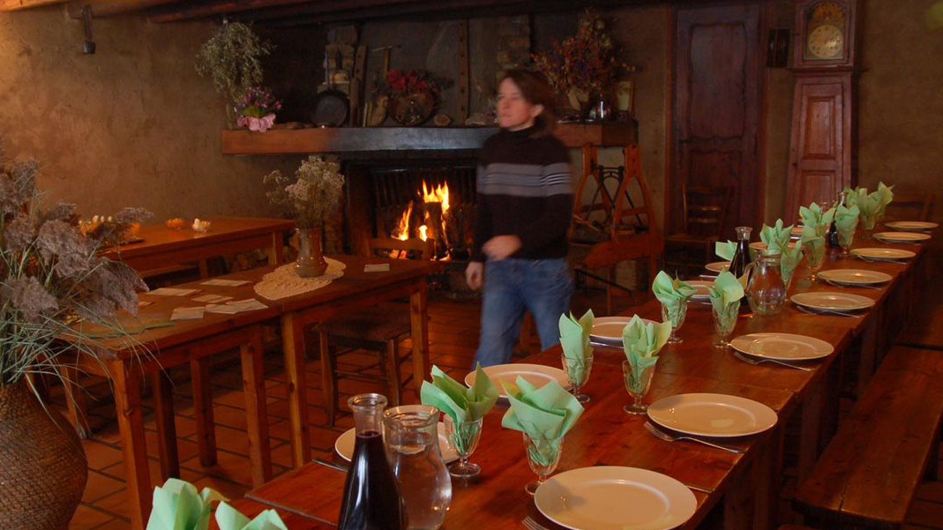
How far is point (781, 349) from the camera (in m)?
2.344
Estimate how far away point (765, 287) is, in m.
2.699
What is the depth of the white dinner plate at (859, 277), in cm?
323.4
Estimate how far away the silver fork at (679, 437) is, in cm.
174.6
